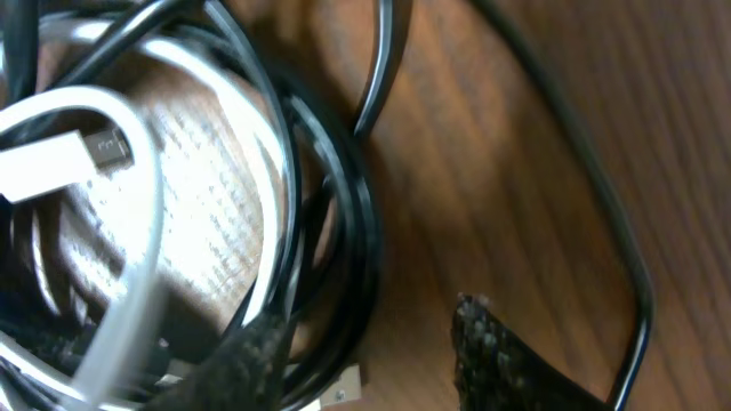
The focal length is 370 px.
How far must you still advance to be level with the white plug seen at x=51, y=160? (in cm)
Approximately 1.1 cm.
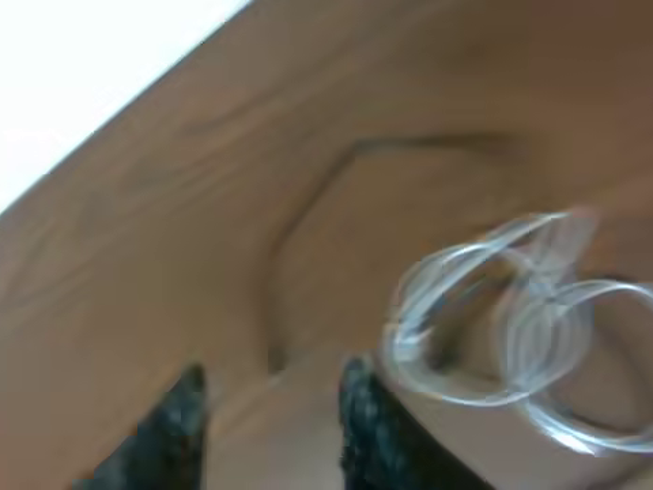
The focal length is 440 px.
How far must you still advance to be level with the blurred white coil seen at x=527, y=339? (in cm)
Approximately 17.2 cm.
